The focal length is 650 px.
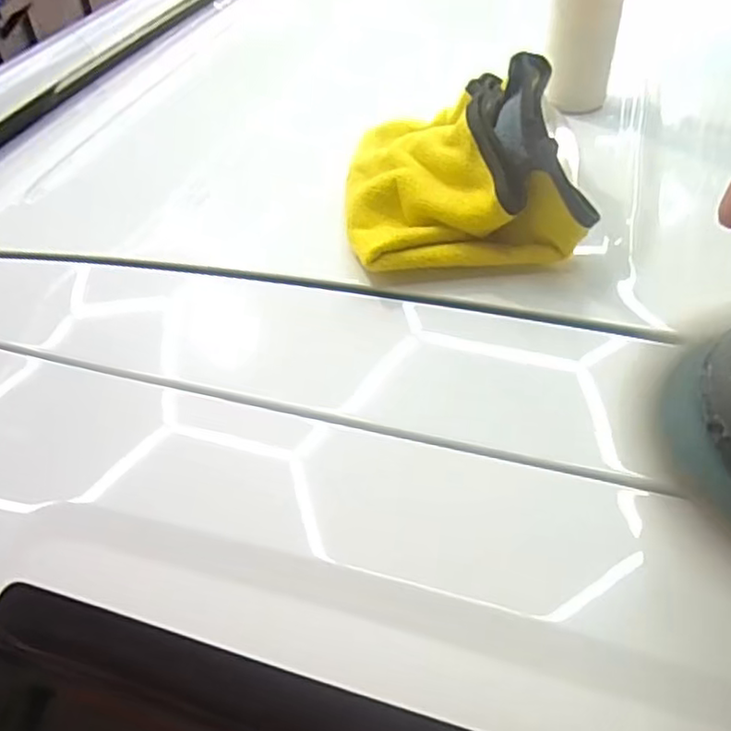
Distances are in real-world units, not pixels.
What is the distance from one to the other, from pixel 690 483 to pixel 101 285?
122.2 centimetres

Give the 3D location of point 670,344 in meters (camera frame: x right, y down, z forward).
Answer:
(0.172, -0.012, 0.368)

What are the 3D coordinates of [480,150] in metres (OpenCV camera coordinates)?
(0.071, -0.133, 0.404)

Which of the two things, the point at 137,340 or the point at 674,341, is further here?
the point at 137,340

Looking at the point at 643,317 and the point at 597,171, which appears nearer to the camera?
the point at 643,317

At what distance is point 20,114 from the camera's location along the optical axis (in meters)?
0.68

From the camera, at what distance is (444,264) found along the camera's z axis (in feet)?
1.35

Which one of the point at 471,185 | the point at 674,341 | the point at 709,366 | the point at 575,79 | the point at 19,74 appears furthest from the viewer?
the point at 19,74

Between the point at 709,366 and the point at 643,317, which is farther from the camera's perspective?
the point at 643,317

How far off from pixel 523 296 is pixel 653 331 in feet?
0.25

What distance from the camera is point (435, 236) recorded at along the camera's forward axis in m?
0.41

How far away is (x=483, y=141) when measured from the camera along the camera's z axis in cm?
40.5

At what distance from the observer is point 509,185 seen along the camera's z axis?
15.09 inches

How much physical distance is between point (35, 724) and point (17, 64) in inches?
39.00

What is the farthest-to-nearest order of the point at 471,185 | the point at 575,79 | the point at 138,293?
the point at 138,293
the point at 575,79
the point at 471,185

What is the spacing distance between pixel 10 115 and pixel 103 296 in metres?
0.68

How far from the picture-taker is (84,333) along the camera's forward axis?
1197mm

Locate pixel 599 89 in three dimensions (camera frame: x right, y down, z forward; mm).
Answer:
(201, -238, 560)

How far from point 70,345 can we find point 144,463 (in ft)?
0.89

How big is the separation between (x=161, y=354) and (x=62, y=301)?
25.5 cm

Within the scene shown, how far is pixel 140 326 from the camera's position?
4.601ft

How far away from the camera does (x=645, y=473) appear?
1.105 ft

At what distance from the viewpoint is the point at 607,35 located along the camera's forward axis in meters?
0.53
